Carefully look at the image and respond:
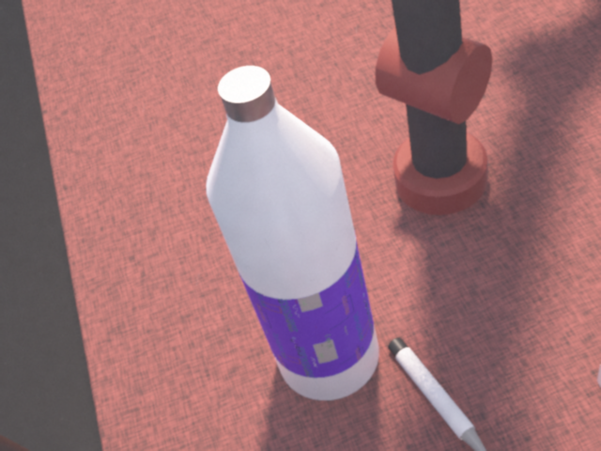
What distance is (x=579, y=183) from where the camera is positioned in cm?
75.5

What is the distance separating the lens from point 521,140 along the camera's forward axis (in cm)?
80.2

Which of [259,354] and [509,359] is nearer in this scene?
[509,359]

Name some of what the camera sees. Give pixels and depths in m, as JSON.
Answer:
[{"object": "bottle", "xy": [292, 240], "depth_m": 0.496}]

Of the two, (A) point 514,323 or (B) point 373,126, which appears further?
(B) point 373,126

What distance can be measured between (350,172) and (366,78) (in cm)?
14.1

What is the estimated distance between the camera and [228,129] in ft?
1.548

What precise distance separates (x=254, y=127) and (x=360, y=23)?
1.801ft

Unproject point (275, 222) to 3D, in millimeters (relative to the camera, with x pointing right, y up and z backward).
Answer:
(-15, 2, -484)

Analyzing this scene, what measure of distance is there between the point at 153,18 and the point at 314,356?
61.2 cm

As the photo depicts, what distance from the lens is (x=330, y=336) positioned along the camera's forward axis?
590mm

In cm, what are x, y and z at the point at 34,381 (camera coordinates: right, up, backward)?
(-49.4, -28.9, -148.3)

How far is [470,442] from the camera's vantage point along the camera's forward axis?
61.0cm

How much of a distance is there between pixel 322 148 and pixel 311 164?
19 mm

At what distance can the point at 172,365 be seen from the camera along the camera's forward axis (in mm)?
713

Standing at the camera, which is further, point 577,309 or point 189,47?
point 189,47

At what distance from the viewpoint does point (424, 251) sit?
0.740m

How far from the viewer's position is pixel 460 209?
75.4 cm
